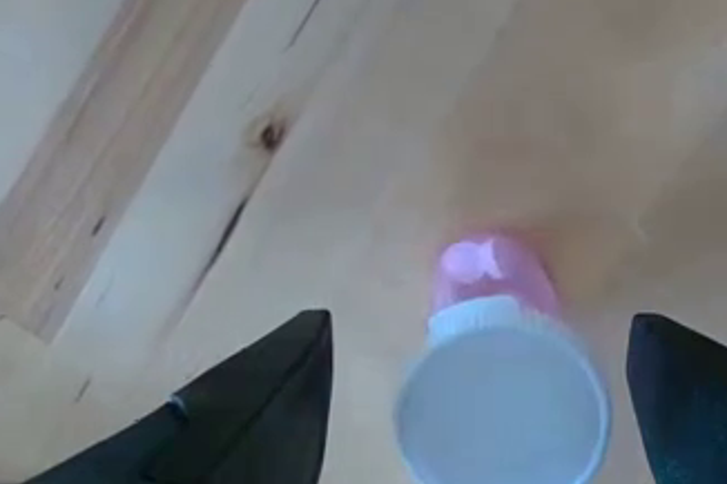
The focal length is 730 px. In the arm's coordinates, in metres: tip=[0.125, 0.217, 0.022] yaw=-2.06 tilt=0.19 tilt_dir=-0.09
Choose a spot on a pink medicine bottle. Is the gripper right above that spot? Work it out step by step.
Pink medicine bottle: pixel (502, 418)
Going straight down, the gripper lands at: (495, 347)
Offset right in the picture ≈ 0.000 m
Offset up in the picture ≈ -0.001 m
Picture right, in the arm's axes = (cos(yaw), sin(yaw)) = (cos(-2.06), sin(-2.06)) = (-0.470, -0.883)
Picture up, in the arm's axes = (-sin(yaw), cos(yaw)) = (0.883, -0.470)
Move = offset right × picture right + offset up × picture up = 0.000 × (-0.470, -0.883) + (-0.001) × (0.883, -0.470) = (-0.001, 0.000) m
New position = tip + move = (0.125, 0.217) + (-0.001, 0.000) = (0.124, 0.217) m
Length of the move = √((-0.001)² + 0.000²) = 0.001 m
Lined up (within 0.02 m)? 0.001 < 0.02, so yes
